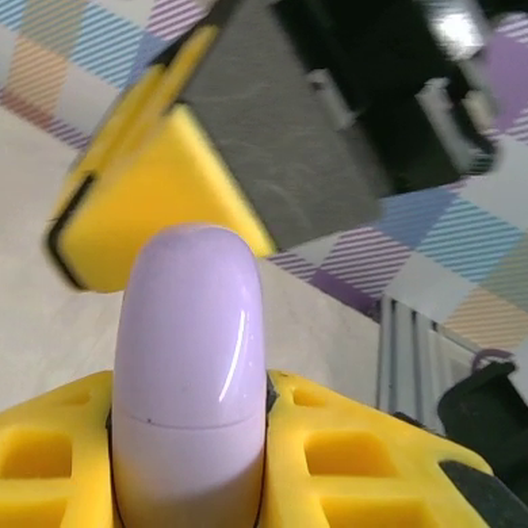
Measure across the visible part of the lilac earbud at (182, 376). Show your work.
True size ≈ 1.9 cm
Opposite edges: (114, 376), (266, 376)
Size in pixels = 266 - 114 = 152 px
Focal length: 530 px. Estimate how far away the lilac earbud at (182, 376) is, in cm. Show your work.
Depth = focal length × true size / size in pixels = 530 × 1.9 / 152 = 6.6 cm
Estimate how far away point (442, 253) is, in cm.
66.7
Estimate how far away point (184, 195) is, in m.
0.10
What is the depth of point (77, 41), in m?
0.73
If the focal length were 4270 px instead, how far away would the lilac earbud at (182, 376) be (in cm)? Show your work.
Depth = focal length × true size / size in pixels = 4270 × 1.9 / 152 = 53.4 cm
